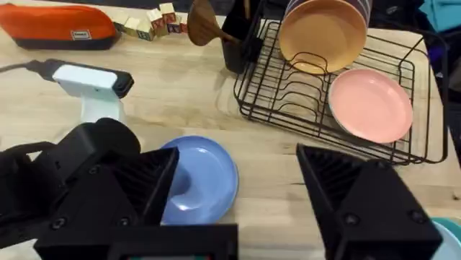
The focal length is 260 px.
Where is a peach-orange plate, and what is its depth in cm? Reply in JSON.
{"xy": [323, 32], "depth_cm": 56.2}
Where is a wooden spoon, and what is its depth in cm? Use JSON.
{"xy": [205, 25], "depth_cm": 42.7}
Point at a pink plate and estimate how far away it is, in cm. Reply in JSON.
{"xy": [371, 105], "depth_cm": 57.6}
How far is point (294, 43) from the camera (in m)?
0.593
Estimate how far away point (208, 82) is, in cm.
60.4
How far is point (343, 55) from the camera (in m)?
0.580
